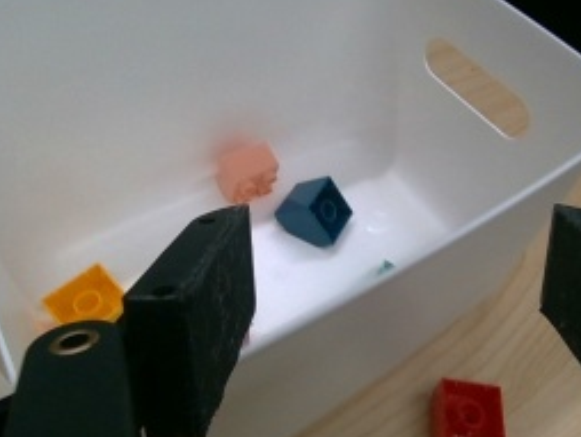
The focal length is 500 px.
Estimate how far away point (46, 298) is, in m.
0.241
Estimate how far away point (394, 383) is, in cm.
27.1
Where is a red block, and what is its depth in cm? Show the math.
Pixel: (467, 435)
Opposite edges: (433, 417), (502, 417)
Size in the image = 502 - 433 = 69 px
Physical size ≈ 3.4 cm
Depth = focal length × physical size / size in the image = 500 × 3.4 / 69 = 24.6 cm
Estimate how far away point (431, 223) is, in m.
0.342
